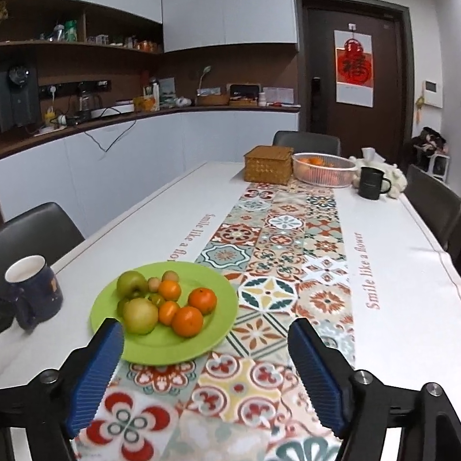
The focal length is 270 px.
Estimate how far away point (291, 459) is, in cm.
20.1
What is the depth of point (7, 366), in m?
0.30
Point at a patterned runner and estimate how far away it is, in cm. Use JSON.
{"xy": [222, 434], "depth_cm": 23.6}
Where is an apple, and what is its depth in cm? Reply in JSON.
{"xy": [139, 312], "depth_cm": 34.4}
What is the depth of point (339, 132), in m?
2.00
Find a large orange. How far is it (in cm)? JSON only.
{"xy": [188, 322], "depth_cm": 34.3}
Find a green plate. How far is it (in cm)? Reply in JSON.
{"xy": [158, 348], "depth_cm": 33.1}
